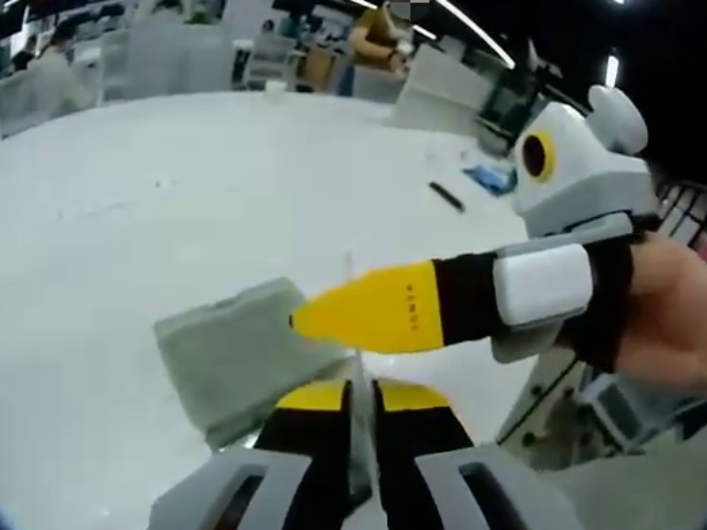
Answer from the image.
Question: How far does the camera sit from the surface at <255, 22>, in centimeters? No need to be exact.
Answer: The depth is 244 centimeters.

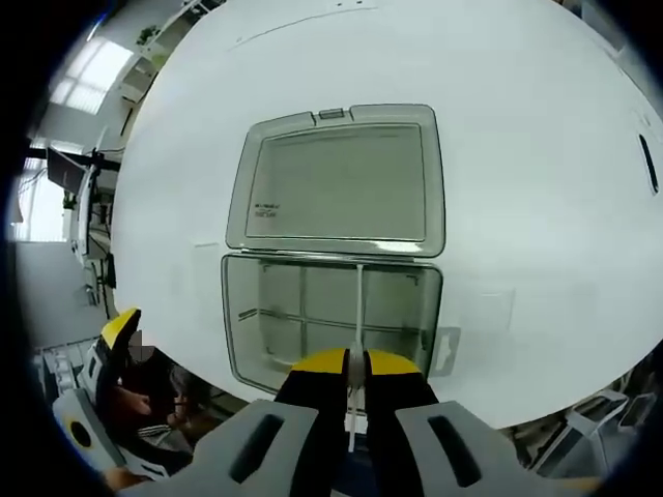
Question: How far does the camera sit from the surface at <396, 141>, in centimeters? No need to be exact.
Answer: The depth is 15 centimeters.

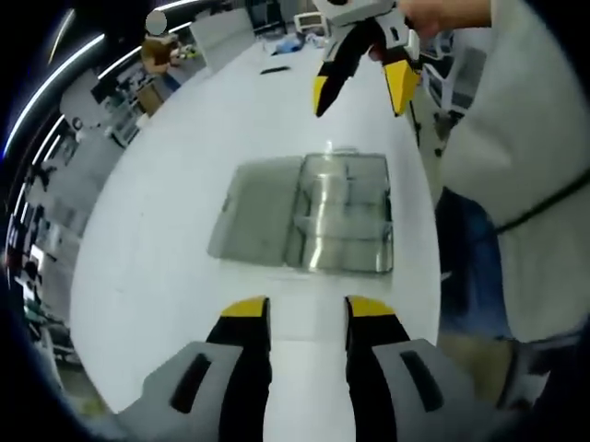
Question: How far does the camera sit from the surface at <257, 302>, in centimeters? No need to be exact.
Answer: The depth is 10 centimeters.

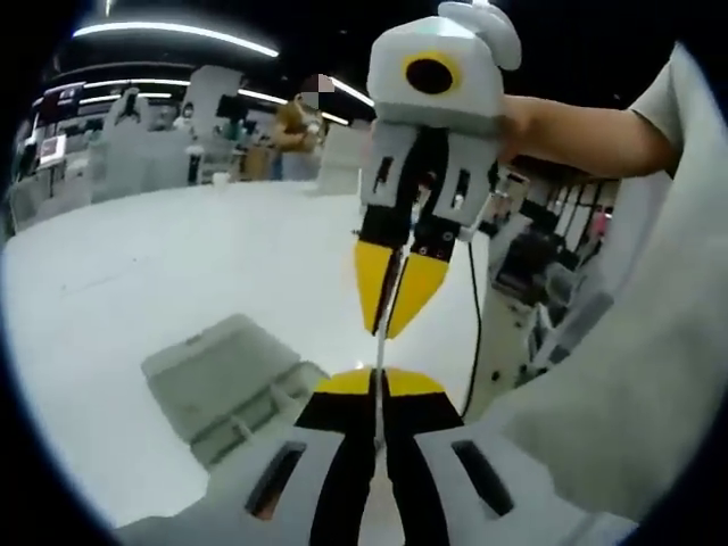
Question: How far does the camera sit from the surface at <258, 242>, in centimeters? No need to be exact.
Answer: The depth is 53 centimeters.

